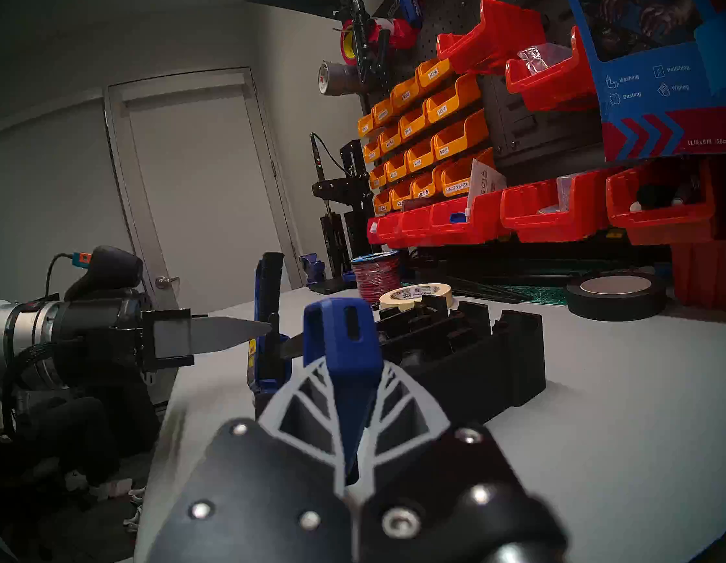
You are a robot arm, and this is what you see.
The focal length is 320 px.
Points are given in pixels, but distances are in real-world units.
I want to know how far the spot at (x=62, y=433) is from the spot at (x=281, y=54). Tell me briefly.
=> Estimated: 236.2 cm.
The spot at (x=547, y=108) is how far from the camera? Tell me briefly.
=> It's roughly 37.3 cm from the lens.
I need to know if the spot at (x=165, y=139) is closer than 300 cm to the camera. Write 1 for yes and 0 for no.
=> 1
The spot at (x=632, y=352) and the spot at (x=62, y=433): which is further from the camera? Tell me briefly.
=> Looks like the spot at (x=62, y=433).
